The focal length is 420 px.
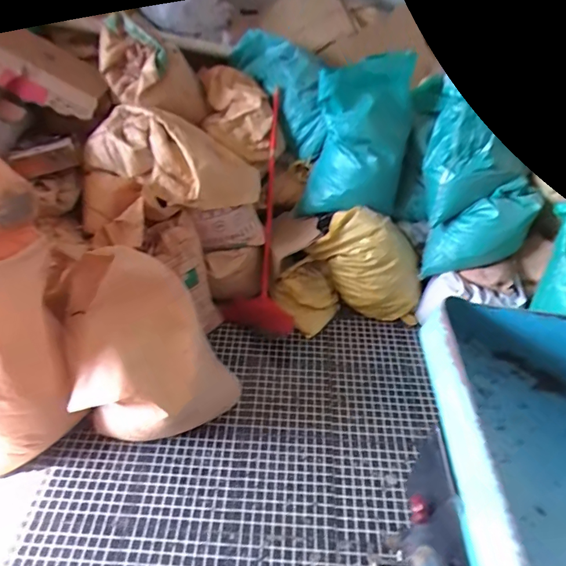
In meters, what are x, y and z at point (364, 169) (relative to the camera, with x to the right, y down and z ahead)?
(0.311, -0.432, 1.584)

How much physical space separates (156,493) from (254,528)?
0.314 meters

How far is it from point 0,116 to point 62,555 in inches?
52.95

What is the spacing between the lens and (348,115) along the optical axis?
148.4 centimetres

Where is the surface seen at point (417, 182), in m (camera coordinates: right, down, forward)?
(0.542, -0.407, 1.679)

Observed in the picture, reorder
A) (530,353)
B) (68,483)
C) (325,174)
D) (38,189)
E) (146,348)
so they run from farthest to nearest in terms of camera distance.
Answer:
(325,174) > (38,189) > (68,483) > (146,348) > (530,353)

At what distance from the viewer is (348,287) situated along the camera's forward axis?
5.462 feet

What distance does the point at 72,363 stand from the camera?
3.586 ft

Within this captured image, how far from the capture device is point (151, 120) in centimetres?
143.2

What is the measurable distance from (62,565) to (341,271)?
1261 millimetres

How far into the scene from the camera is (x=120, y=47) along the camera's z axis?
1319mm

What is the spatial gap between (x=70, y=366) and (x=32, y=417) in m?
0.197

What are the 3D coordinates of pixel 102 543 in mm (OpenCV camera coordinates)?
(-499, 720, 1148)

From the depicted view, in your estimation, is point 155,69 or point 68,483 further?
point 155,69

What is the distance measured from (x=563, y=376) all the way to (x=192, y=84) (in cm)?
173.3

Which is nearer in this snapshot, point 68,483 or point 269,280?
point 68,483

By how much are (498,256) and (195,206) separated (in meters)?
1.114

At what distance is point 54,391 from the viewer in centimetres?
110.6

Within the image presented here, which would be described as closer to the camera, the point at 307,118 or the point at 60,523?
the point at 60,523

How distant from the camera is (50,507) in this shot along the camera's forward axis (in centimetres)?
121.2

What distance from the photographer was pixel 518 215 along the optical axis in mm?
1432

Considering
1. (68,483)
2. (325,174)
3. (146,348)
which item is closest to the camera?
(146,348)

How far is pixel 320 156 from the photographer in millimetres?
1637
